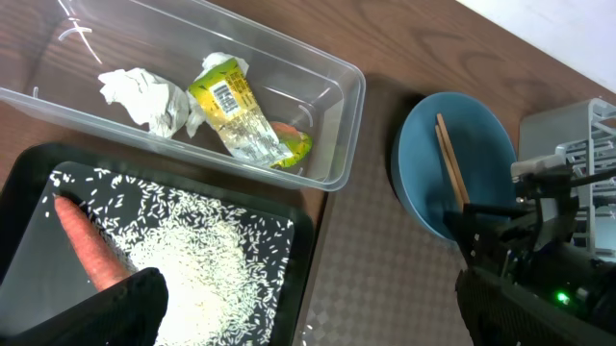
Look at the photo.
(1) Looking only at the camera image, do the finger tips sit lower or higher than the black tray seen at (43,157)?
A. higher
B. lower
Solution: B
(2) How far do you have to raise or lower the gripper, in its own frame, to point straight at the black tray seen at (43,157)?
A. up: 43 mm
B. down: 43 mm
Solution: B
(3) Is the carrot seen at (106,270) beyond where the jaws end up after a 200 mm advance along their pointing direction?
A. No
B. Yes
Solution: A
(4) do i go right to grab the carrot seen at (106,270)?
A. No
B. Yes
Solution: A
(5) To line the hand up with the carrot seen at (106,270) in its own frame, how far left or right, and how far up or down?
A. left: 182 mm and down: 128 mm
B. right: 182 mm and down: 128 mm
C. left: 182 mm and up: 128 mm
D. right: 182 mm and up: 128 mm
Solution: A
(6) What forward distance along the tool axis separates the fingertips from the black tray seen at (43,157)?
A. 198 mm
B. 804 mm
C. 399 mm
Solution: A
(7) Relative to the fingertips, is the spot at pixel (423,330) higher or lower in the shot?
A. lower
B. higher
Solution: A
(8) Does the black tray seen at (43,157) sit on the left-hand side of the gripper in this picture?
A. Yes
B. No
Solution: A
